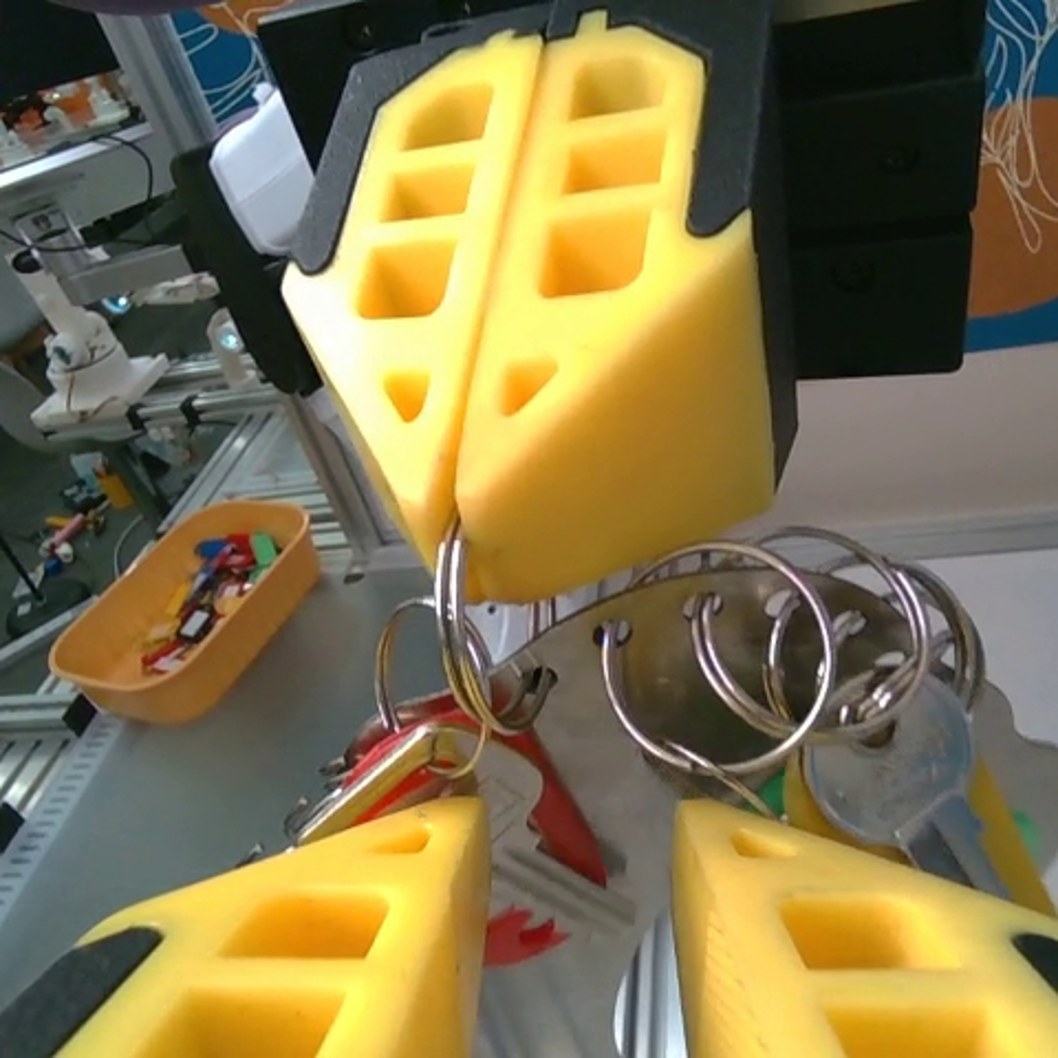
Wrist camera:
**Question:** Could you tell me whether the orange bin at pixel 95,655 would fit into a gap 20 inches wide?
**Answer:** Yep.

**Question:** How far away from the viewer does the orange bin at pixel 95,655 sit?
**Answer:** ~780 millimetres.

